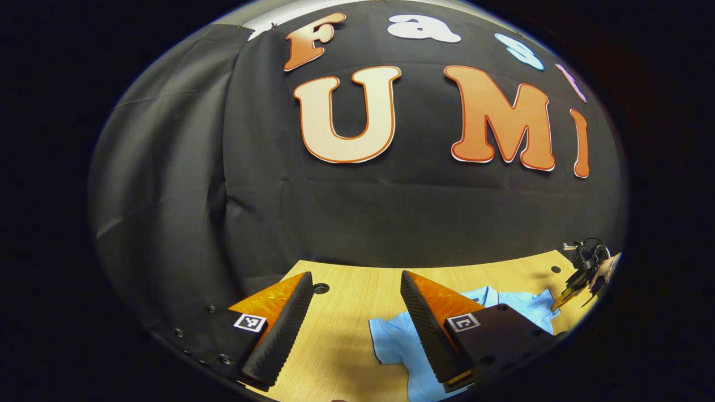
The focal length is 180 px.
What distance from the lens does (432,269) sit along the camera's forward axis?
52.1cm

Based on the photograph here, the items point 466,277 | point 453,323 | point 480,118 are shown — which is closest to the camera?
point 453,323

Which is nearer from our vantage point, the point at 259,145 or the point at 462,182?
the point at 462,182

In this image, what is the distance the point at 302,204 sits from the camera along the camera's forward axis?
1.858 ft

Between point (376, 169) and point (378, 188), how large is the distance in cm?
6.0

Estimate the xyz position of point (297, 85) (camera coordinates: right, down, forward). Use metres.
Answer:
(-0.200, -0.440, 0.467)

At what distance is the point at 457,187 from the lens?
0.421 metres

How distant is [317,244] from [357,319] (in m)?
0.322

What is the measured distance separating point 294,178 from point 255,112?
312 millimetres

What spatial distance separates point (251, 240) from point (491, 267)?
0.821 metres

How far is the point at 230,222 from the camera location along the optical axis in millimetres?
509

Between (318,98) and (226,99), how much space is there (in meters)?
0.356

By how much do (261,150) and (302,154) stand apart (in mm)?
148

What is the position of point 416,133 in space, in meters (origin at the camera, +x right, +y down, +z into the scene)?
(0.147, -0.191, 0.404)

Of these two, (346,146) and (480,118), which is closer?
(480,118)

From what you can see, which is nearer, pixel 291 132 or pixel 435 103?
pixel 435 103

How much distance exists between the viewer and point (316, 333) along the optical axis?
0.300 m

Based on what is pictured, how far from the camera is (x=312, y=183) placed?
0.539 m

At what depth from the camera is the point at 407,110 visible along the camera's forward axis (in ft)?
1.277

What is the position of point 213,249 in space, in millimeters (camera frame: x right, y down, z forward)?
(-469, 177, 429)

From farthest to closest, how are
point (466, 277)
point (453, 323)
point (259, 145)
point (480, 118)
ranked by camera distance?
1. point (259, 145)
2. point (466, 277)
3. point (480, 118)
4. point (453, 323)

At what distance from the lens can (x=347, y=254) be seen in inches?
22.90

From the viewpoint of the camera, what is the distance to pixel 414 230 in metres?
0.498
